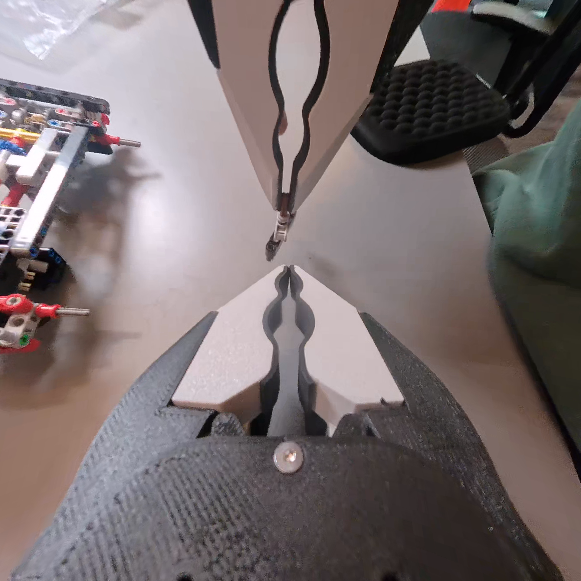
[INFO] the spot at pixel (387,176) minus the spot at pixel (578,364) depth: 3.7 in
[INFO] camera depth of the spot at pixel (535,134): 55.9 in
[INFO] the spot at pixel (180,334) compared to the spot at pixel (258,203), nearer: the spot at pixel (180,334)
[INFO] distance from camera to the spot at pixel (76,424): 5.6 in
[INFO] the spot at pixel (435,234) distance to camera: 8.3 in
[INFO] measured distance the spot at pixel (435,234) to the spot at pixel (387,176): 2.9 in
